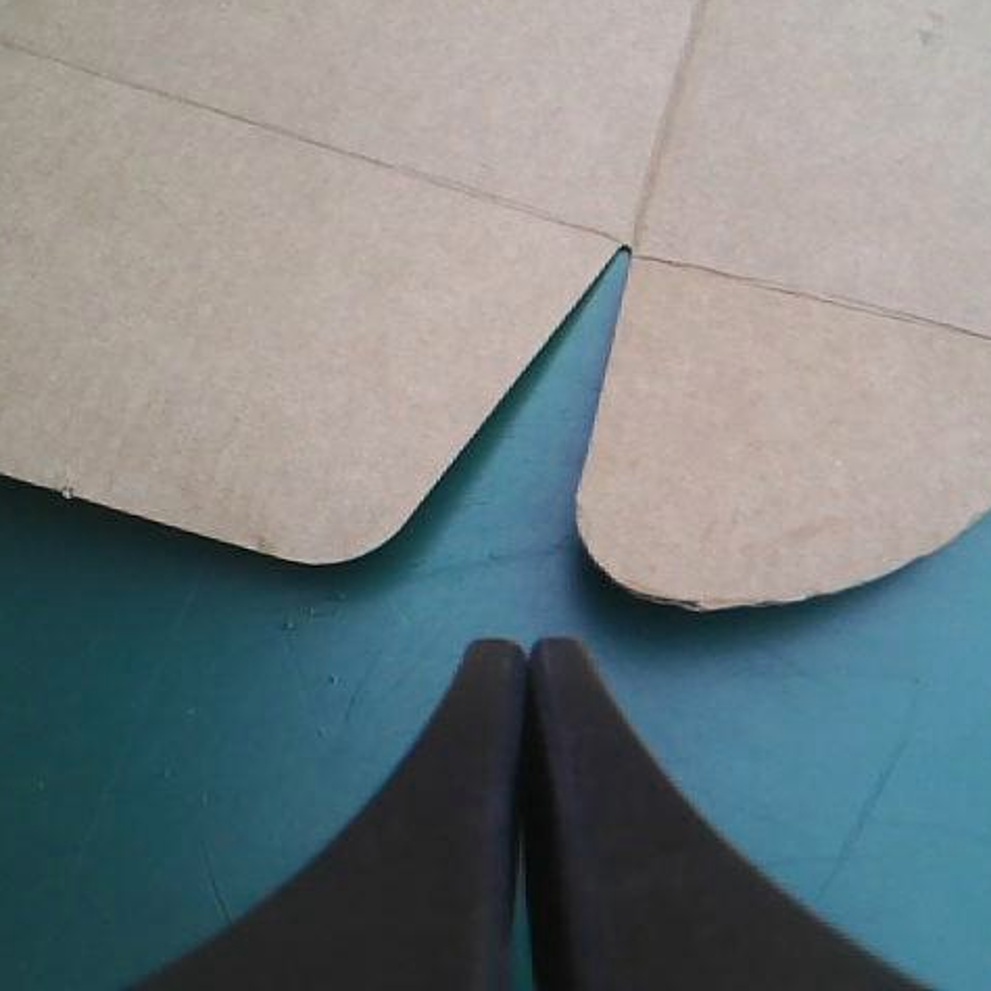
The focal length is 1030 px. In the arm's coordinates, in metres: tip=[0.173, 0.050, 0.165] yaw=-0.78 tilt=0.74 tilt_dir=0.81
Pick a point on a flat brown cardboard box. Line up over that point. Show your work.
Flat brown cardboard box: at (266, 178)
Going straight down, the gripper lands at: (523, 769)
Error right in the image ≈ -0.062 m
Error up in the image ≈ 0.131 m
Image right, in the arm's axes = (cos(yaw), sin(yaw)) = (cos(-0.78), sin(-0.78)) = (0.711, -0.703)
Image up, in the arm's axes = (-sin(yaw), cos(yaw)) = (0.703, 0.711)
Move = error right × image right + error up × image up = -0.062 × (0.711, -0.703) + 0.131 × (0.703, 0.711) = (0.048, 0.137) m
Goal = tip + move = (0.173, 0.050) + (0.048, 0.137) = (0.221, 0.187) m
Length of the move = √(0.048² + 0.137²) = 0.145 m
Already lined up (within 0.02 m)? 0.145 ≥ 0.02, so no
